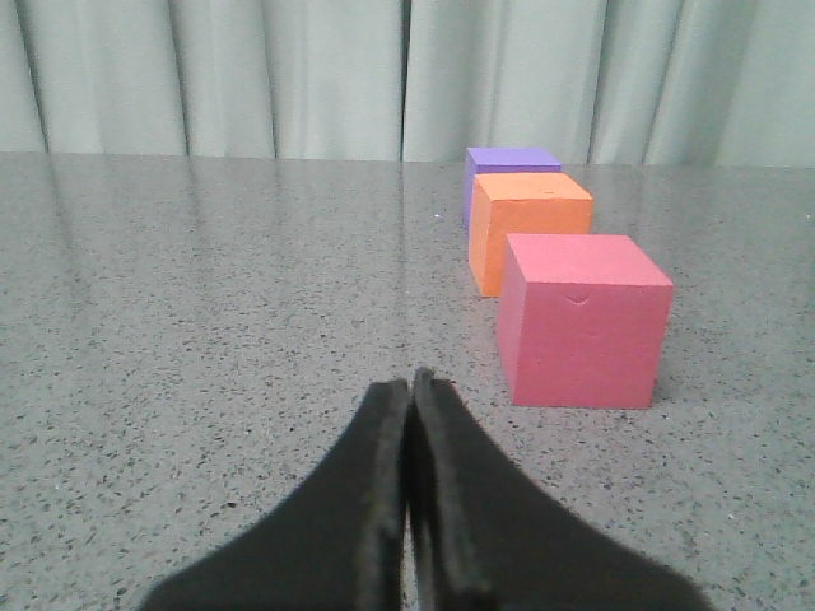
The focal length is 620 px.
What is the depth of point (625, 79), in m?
0.675
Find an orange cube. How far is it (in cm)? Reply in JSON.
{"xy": [530, 203], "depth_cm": 35.4}
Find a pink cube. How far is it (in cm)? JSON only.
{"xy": [583, 308], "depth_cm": 25.3}
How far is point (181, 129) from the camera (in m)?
0.701
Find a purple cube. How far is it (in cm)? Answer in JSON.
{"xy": [481, 159], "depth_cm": 45.6}
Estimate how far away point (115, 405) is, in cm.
26.8
